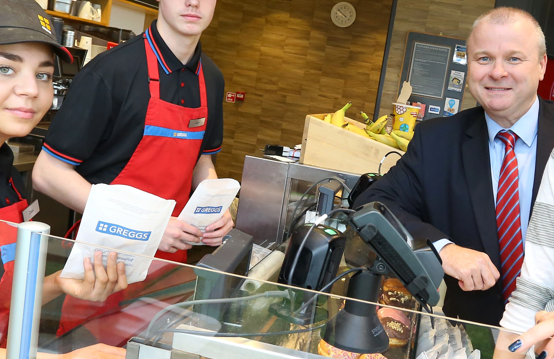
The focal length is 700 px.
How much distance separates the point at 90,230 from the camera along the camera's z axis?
1.09 meters

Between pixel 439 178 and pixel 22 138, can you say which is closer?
pixel 439 178

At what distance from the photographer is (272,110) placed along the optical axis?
9.20 metres

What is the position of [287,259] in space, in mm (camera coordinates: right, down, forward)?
(23, 155, 1355)

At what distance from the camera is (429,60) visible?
641cm

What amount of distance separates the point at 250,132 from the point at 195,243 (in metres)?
7.46

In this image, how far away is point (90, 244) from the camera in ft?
3.09

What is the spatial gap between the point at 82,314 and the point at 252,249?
47.7 inches

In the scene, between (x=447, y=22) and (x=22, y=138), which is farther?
(x=447, y=22)

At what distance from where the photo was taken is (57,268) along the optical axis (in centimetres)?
91

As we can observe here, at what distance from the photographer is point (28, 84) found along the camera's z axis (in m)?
1.49

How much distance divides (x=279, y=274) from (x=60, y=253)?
2.20ft

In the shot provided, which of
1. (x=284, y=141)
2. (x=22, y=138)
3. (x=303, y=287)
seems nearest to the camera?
(x=303, y=287)

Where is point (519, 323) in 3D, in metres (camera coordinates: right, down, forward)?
(0.44, 0.26, 1.23)

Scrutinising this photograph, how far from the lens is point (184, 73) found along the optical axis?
226cm

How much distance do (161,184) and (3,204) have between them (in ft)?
2.76

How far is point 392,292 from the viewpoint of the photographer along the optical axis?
1792 millimetres

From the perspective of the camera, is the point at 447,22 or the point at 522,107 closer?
the point at 522,107

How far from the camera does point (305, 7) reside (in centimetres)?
897

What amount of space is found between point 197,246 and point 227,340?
2174 mm

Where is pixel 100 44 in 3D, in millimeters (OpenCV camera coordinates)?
(-1277, -987, 5396)

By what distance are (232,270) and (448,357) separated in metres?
0.86

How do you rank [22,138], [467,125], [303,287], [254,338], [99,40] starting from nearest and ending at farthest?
1. [254,338]
2. [303,287]
3. [467,125]
4. [22,138]
5. [99,40]
